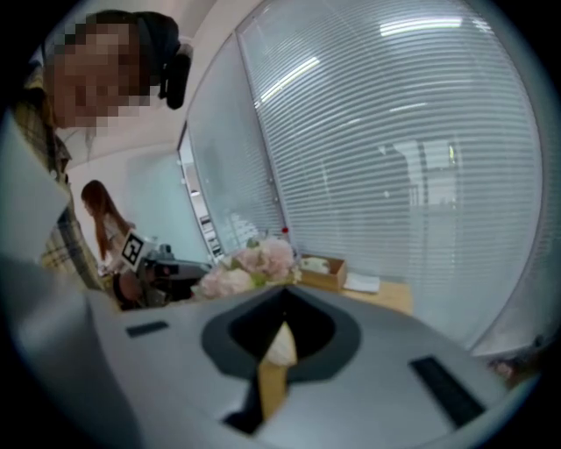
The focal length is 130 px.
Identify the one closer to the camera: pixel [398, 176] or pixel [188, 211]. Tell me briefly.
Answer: Going with pixel [398, 176].
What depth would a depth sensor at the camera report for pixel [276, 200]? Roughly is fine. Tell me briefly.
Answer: Roughly 25 in.
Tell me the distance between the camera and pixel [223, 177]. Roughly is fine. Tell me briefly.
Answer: Somewhere near 38 in.
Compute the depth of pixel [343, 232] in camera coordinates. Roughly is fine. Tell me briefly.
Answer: Looks like 20 in.
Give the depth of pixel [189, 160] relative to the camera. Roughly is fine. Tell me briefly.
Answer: 81 in or so.
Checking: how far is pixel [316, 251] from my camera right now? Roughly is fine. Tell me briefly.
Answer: 24 in or so.
